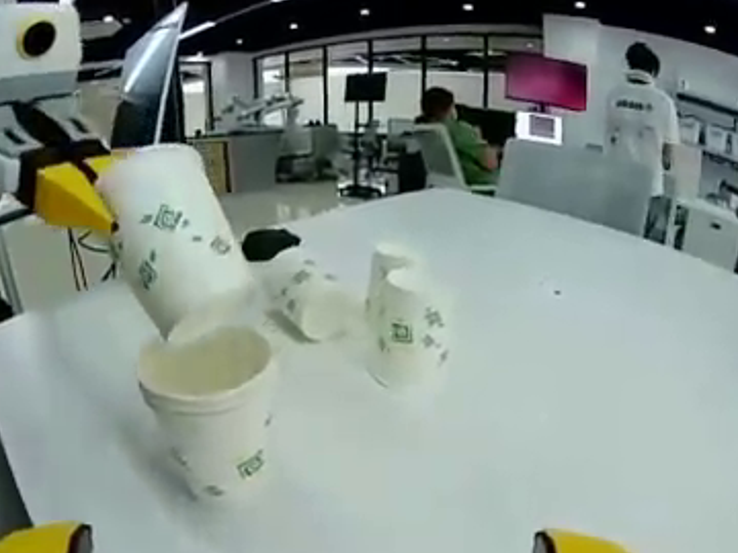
The image puts the paper cup @ x=165, y=234 at a depth of 17.5 cm.
The image puts the surface at x=427, y=300 at a depth of 32.6 cm.
The image puts the surface at x=331, y=326 at a depth of 40.6 cm.
The image puts the fallen cup @ x=312, y=300 at a depth of 38.5 cm.
The image puts the white office table @ x=636, y=414 at a depth of 31.9 cm.
The image puts the surface at x=384, y=125 at a depth of 543.9 cm.
